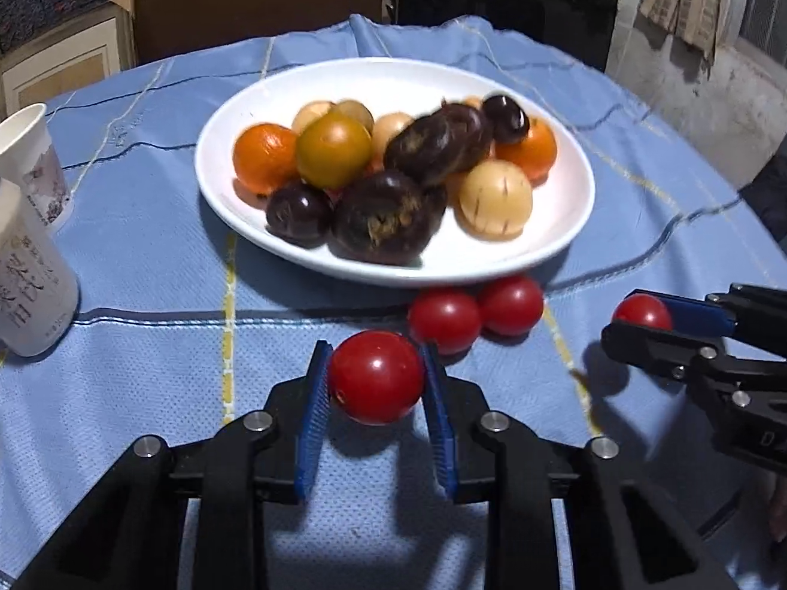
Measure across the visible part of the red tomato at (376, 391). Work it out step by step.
Actual span ≈ 2.9 cm
Edge pixels: (376, 330), (376, 425)
Span in the image = 425 − 330 = 95 px
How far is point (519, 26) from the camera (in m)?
1.816
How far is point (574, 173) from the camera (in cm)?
21.3
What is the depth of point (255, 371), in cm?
14.7
